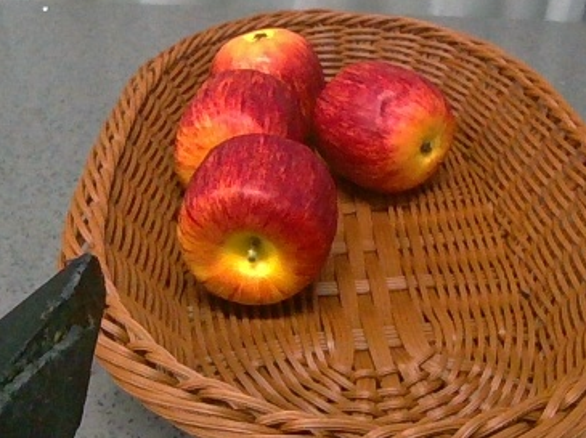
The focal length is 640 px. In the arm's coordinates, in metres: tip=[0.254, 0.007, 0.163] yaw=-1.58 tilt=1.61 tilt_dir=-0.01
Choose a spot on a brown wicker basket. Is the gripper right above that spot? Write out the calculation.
Brown wicker basket: at (456, 352)
Going straight down, the gripper lands: below the picture
Offset right in the picture ≈ 0.058 m
Offset up in the picture ≈ 0.109 m
Picture right, in the arm's axes = (cos(yaw), sin(yaw)) = (cos(-1.58), sin(-1.58)) = (-0.009, -1.000)
Picture up, in the arm's axes = (-sin(yaw), cos(yaw)) = (1.000, -0.009)
Move = offset right * picture right + offset up * picture up = 0.058 * (-0.009, -1.000) + 0.109 * (1.000, -0.009) = (0.108, -0.059) m
Goal = tip + move = (0.254, 0.007) + (0.108, -0.059) = (0.362, -0.052) m
Length of the move = sqrt(0.108^2 + (-0.059)^2) = 0.123 m
Lined up (within 0.02 m)? 0.123 >= 0.02, so no
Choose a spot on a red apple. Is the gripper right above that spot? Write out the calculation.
Red apple: at (235, 103)
Going straight down, the gripper lands: below the picture
Offset right in the picture ≈ -0.040 m
Offset up in the picture ≈ 0.200 m
Picture right, in the arm's axes = (cos(yaw), sin(yaw)) = (cos(-1.58), sin(-1.58)) = (-0.009, -1.000)
Picture up, in the arm's axes = (-sin(yaw), cos(yaw)) = (1.000, -0.009)
Move = offset right * picture right + offset up * picture up = -0.040 * (-0.009, -1.000) + 0.200 * (1.000, -0.009) = (0.200, 0.038) m
Goal = tip + move = (0.254, 0.007) + (0.200, 0.038) = (0.454, 0.045) m
Length of the move = sqrt(0.200^2 + 0.038^2) = 0.204 m
Lined up (within 0.02 m)? 0.204 >= 0.02, so no
